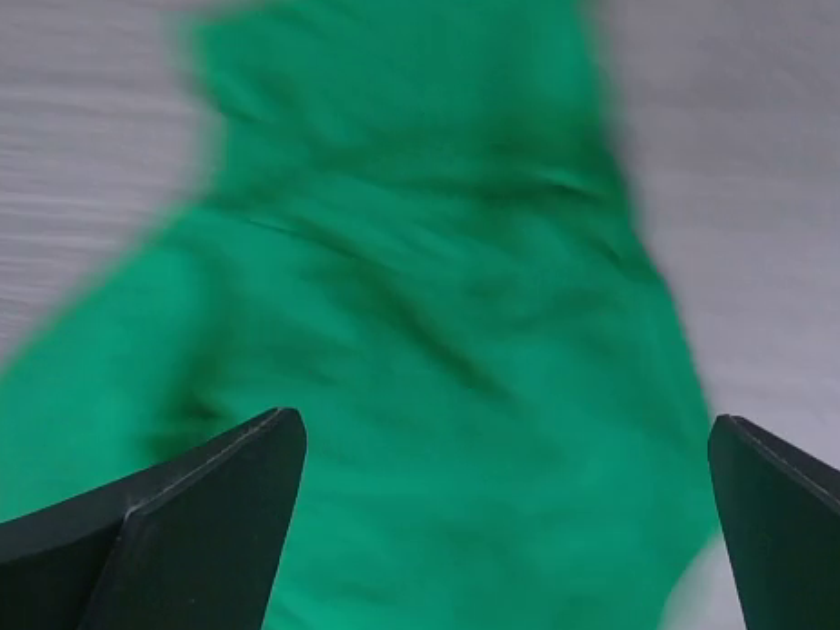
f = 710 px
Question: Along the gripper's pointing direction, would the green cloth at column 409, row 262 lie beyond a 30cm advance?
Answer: Nope

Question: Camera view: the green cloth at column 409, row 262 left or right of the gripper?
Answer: The green cloth at column 409, row 262 is positioned to the gripper's left.

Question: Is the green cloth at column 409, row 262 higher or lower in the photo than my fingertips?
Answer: In the photo, the green cloth at column 409, row 262 appears higher than the fingertips.

